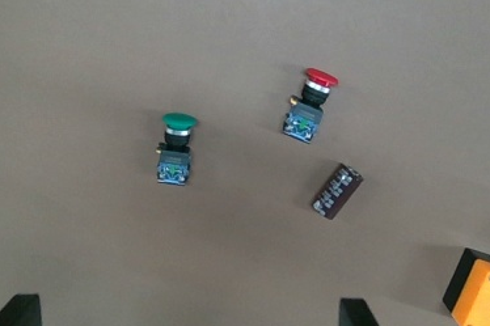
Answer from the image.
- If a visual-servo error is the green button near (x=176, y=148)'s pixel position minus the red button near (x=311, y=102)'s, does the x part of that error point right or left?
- Left.
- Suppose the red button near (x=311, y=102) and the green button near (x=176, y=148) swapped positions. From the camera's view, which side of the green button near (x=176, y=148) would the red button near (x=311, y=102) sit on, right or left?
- Left.
